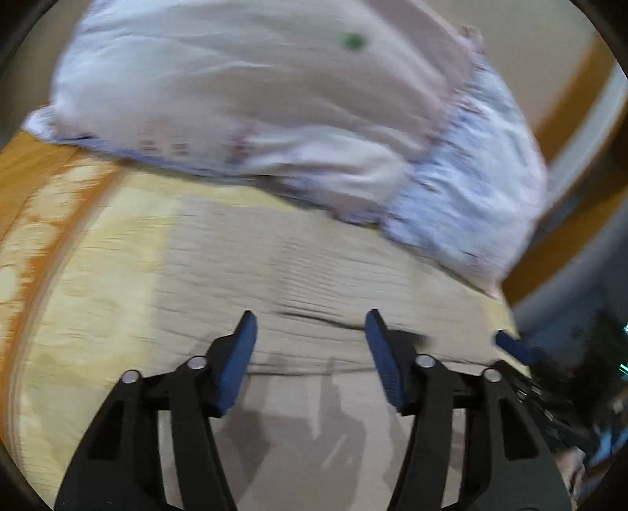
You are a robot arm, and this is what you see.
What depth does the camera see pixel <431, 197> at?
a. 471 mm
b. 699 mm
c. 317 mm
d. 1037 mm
c
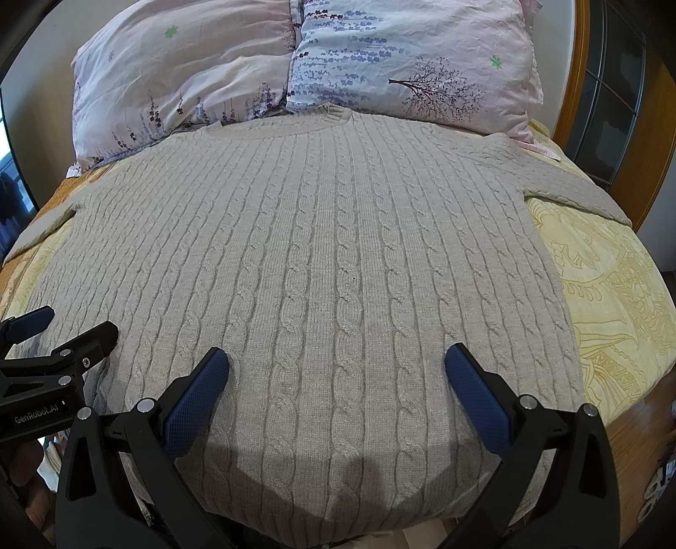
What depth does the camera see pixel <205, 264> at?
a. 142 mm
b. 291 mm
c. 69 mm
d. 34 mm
a
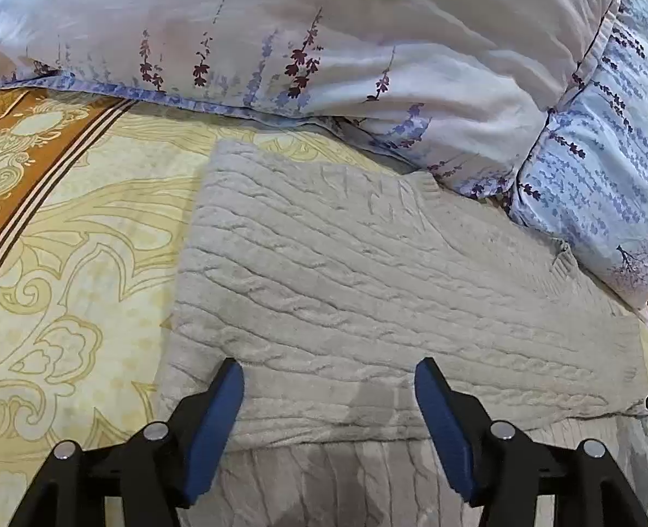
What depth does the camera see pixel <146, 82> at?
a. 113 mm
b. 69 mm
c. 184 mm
c
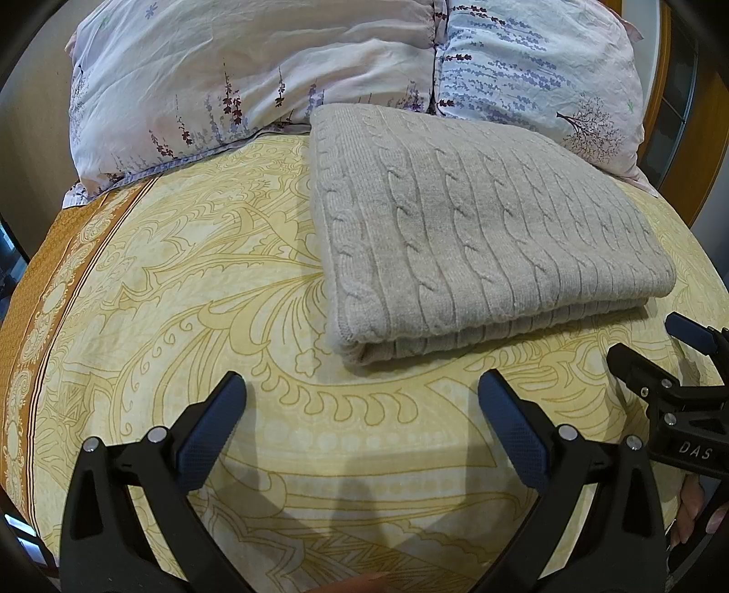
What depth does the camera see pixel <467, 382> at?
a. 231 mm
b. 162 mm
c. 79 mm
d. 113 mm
d
